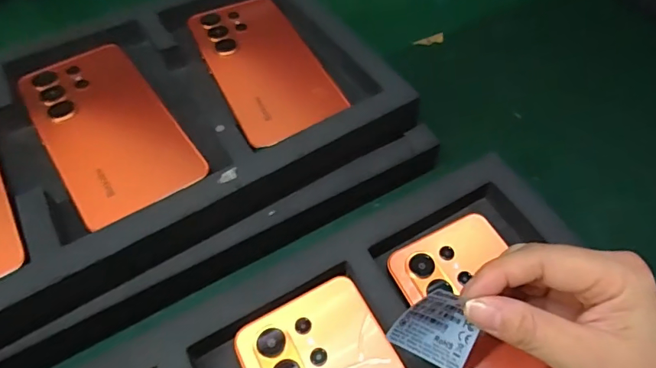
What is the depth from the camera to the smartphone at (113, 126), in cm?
32.3
